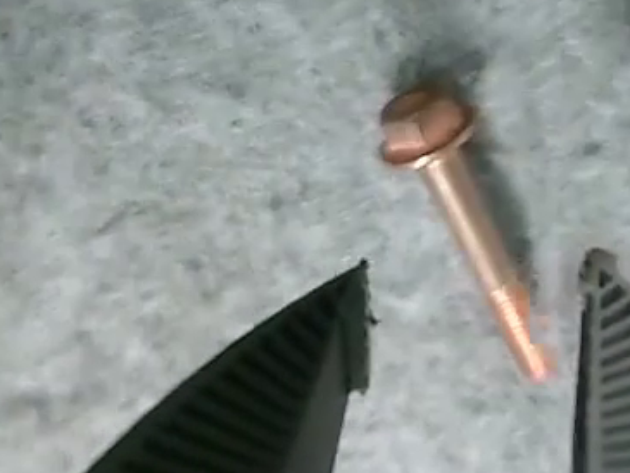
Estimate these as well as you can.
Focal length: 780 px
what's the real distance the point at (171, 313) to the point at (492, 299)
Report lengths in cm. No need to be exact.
around 7 cm

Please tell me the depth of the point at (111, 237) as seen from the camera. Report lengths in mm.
around 172 mm

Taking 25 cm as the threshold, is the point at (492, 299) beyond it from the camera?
no

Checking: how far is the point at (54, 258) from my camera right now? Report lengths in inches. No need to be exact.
around 7 in

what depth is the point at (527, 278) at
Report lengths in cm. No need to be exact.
around 18 cm

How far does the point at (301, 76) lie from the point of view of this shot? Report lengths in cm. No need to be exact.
around 16 cm

